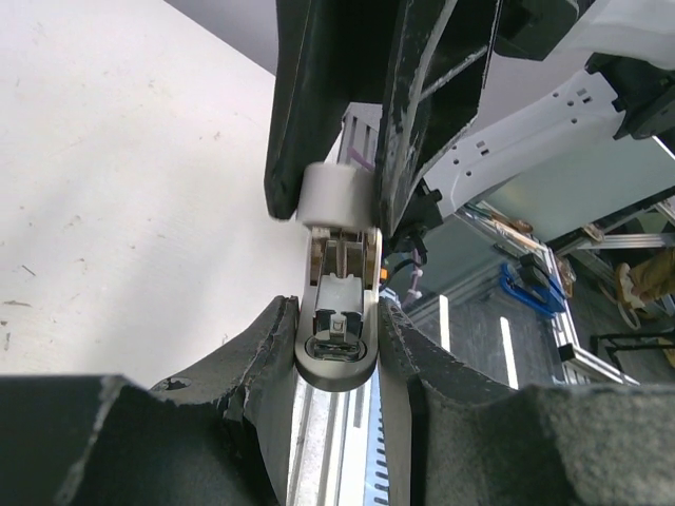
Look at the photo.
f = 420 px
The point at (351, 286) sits 4.8 inches from the camera.
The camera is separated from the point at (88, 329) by 12.6 inches.
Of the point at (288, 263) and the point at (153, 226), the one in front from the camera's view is the point at (153, 226).
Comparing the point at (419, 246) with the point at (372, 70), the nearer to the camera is the point at (372, 70).
